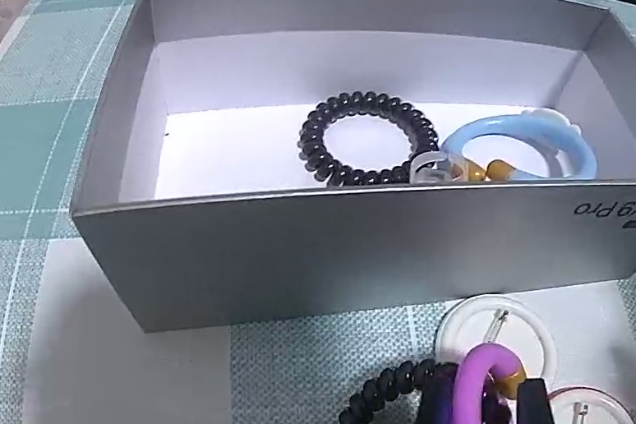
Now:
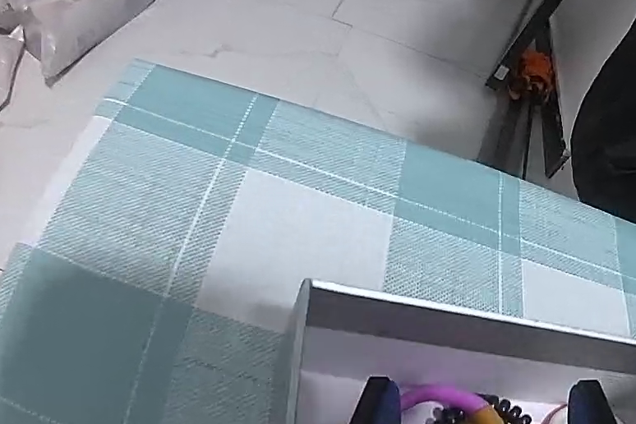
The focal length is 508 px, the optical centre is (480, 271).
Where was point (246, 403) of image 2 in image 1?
hidden
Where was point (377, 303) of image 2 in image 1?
out of view
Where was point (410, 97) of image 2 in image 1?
hidden
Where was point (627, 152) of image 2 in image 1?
out of view
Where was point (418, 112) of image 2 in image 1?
hidden
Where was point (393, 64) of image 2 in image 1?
out of view
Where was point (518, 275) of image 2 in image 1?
hidden
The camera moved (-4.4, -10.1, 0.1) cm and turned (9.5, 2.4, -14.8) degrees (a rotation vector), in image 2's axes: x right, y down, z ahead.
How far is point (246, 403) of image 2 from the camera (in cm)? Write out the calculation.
In image 1: hidden, so can't triangulate
Depth ≈ 16.2 cm
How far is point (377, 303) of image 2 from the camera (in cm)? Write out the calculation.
In image 1: out of view, so can't triangulate
Depth ≈ 14.1 cm
